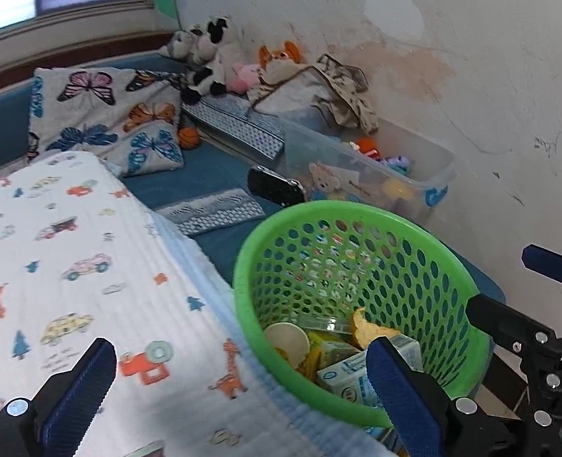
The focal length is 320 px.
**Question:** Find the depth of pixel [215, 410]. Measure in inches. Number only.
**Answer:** 7.4

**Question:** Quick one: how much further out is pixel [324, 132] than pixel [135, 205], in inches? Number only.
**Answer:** 22.3

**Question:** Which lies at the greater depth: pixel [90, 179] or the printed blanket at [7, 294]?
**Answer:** pixel [90, 179]

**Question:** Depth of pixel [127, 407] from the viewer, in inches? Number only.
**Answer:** 6.9

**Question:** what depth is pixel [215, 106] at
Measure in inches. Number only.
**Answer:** 45.0

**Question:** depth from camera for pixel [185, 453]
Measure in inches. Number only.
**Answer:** 6.3

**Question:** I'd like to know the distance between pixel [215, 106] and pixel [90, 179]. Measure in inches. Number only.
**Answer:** 33.5

